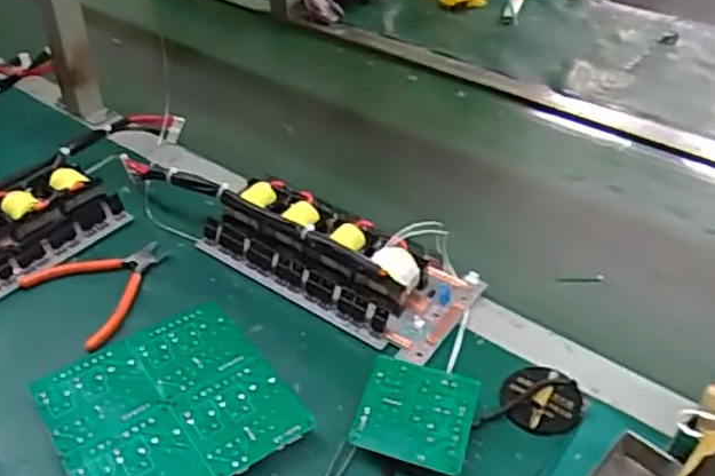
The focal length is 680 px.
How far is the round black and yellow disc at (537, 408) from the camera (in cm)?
60.3
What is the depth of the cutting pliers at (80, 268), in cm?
71.5
